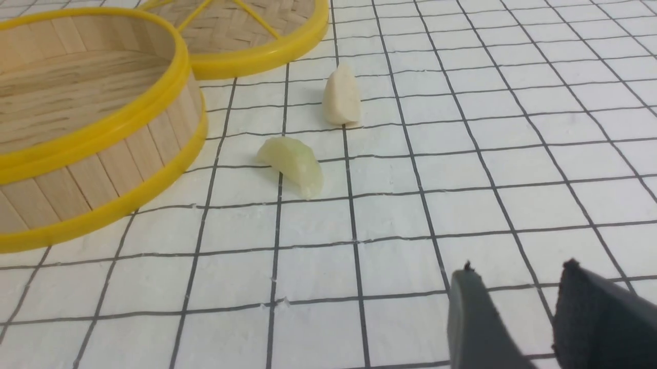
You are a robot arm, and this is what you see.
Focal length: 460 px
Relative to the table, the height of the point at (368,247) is 0 millimetres.
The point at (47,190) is 39 millimetres above the table.
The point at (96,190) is 27 millimetres above the table.
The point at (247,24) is 28 millimetres above the table.
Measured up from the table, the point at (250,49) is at 19 millimetres.
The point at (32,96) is 27 millimetres above the table.
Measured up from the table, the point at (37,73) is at 28 millimetres.
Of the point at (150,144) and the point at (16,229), the point at (16,229) is lower.
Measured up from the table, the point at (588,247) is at 0 millimetres.
